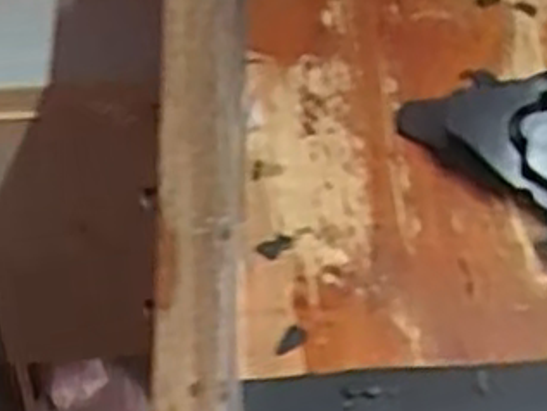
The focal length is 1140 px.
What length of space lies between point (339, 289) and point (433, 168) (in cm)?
9.5

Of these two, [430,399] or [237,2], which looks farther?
[237,2]

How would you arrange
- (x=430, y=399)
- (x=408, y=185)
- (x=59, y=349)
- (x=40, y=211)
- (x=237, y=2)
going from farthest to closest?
1. (x=59, y=349)
2. (x=40, y=211)
3. (x=237, y=2)
4. (x=408, y=185)
5. (x=430, y=399)

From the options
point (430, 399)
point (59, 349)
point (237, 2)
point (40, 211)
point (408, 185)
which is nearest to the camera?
point (430, 399)

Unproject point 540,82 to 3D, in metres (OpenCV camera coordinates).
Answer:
(0.132, -0.061, 0.566)

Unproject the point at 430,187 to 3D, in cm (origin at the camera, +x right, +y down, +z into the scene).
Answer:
(7.6, -0.9, 55.2)

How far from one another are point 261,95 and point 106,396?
72.8 centimetres

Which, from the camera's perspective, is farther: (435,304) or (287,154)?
(287,154)

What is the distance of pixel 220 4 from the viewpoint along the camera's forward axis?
611 mm

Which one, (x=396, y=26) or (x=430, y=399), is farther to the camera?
(x=396, y=26)

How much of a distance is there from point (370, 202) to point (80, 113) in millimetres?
401

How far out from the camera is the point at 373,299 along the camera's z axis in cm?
50.2

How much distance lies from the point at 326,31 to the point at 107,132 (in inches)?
13.10

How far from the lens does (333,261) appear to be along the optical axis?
1.690 feet

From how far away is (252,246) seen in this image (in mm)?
523

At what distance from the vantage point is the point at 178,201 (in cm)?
51.4

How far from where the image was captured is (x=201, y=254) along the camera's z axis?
1.611 ft

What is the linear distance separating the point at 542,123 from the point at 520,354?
118 mm

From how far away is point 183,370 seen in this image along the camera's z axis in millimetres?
452

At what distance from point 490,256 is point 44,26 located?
1.706 ft

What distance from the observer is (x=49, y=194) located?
0.965 metres

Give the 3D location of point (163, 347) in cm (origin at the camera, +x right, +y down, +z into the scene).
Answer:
(-4.5, 5.8, 46.3)

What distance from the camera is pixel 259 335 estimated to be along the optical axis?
49.0 cm
